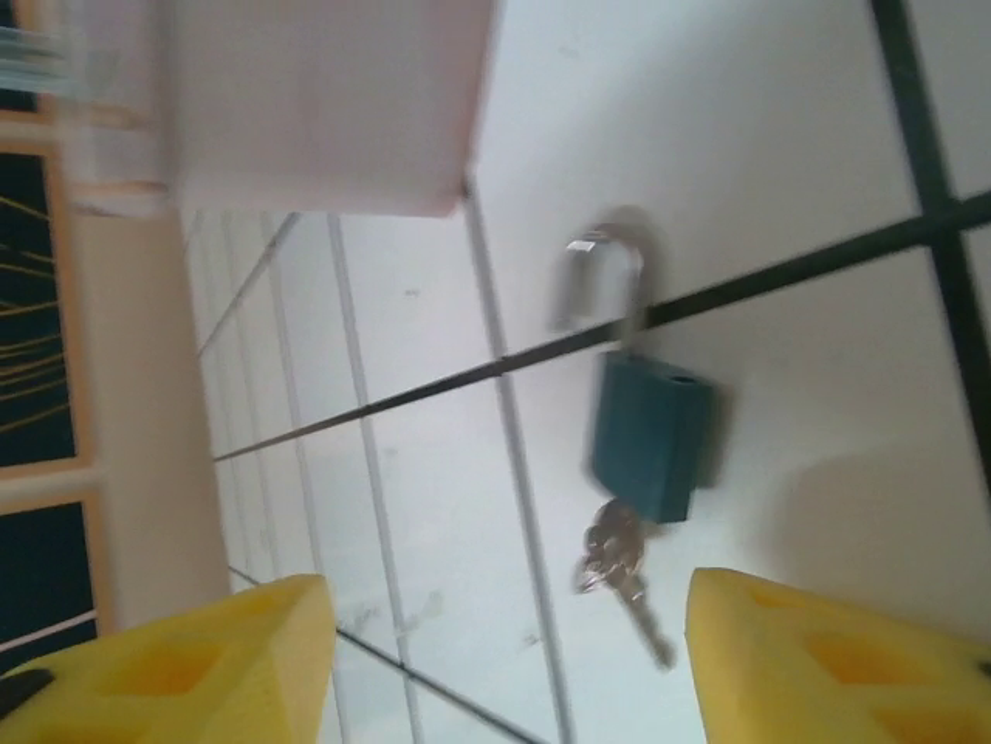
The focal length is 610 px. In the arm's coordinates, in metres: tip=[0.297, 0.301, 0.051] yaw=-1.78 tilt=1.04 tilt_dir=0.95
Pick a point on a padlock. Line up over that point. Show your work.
Padlock: pixel (652, 436)
Spot straight below the gripper: (680, 549)
Offset right in the image ≈ 0.001 m
Offset up in the image ≈ 0.023 m
Image right, in the arm's axes = (cos(yaw), sin(yaw)) = (cos(-1.78), sin(-1.78)) = (-0.208, -0.978)
Image up, in the arm's axes = (-sin(yaw), cos(yaw)) = (0.978, -0.208)
Move = offset right * image right + offset up * image up = 0.001 * (-0.208, -0.978) + 0.023 * (0.978, -0.208) = (0.022, -0.006) m
New position = tip + move = (0.297, 0.301) + (0.022, -0.006) = (0.319, 0.295) m
Length of the move = sqrt(0.022^2 + (-0.006)^2) = 0.023 m
Lined up already (within 0.02 m)? 0.023 >= 0.02, so no
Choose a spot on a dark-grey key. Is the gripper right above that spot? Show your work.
Dark-grey key: pixel (627, 575)
Spot straight below the gripper: (680, 549)
Offset right in the image ≈ -0.013 m
Offset up in the image ≈ -0.010 m
Image right, in the arm's axes = (cos(yaw), sin(yaw)) = (cos(-1.78), sin(-1.78)) = (-0.208, -0.978)
Image up, in the arm's axes = (-sin(yaw), cos(yaw)) = (0.978, -0.208)
Move = offset right * image right + offset up * image up = -0.013 * (-0.208, -0.978) + (-0.010) * (0.978, -0.208) = (-0.007, 0.015) m
New position = tip + move = (0.297, 0.301) + (-0.007, 0.015) = (0.290, 0.316) m
Length of the move = sqrt((-0.007)^2 + 0.015^2) = 0.017 m
Lined up (within 0.02 m)? 0.017 < 0.02, so yes
